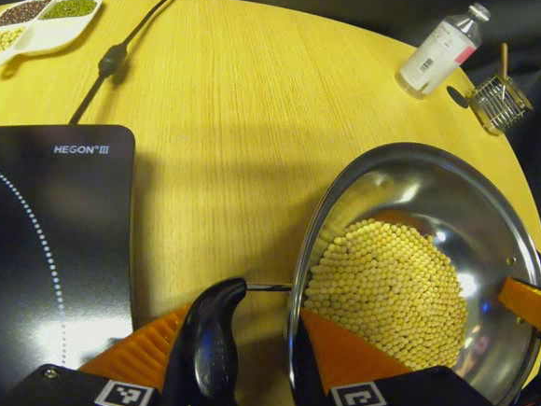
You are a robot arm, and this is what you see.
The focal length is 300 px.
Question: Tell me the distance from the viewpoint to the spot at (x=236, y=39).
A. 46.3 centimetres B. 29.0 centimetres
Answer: B. 29.0 centimetres

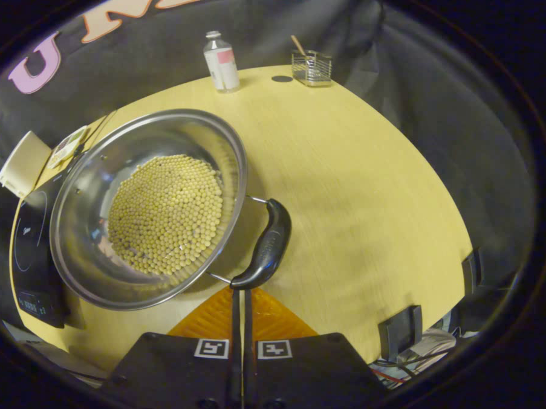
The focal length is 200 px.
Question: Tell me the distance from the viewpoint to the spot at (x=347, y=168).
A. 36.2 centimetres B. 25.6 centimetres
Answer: B. 25.6 centimetres

